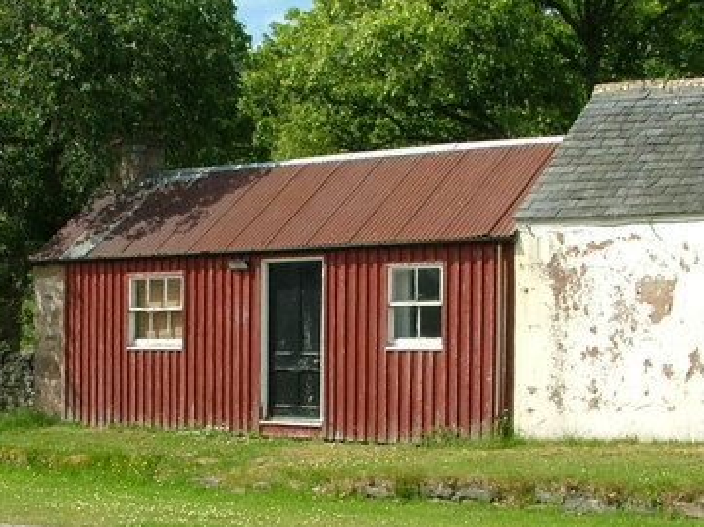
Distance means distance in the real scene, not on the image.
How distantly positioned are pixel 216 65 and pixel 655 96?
10579 mm

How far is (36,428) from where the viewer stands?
22636 millimetres

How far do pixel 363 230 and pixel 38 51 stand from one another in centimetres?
855

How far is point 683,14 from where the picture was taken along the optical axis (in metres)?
35.1

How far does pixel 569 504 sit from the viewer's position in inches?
559

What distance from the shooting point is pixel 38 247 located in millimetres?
27528

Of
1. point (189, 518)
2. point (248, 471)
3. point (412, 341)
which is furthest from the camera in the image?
point (412, 341)

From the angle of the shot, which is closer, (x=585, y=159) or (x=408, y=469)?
(x=408, y=469)

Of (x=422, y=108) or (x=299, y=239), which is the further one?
(x=422, y=108)

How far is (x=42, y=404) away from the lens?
23.9m

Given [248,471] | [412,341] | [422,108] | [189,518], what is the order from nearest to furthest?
[189,518], [248,471], [412,341], [422,108]

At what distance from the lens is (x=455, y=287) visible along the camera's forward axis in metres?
19.3

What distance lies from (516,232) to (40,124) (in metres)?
10.5

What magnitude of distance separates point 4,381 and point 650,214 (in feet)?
42.1

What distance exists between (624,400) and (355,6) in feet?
61.9

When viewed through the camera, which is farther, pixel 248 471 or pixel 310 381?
pixel 310 381

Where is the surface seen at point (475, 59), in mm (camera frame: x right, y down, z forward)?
(2890, -4769, 31078)

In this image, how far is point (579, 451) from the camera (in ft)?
55.7

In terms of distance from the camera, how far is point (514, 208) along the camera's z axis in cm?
1939

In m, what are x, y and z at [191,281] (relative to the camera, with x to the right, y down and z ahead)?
(-2.70, 0.30, 21.91)

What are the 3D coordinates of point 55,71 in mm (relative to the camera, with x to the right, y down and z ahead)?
(-5605, -3632, 24818)

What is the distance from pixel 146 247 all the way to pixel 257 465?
6.72 m

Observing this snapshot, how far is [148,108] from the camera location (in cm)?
2659
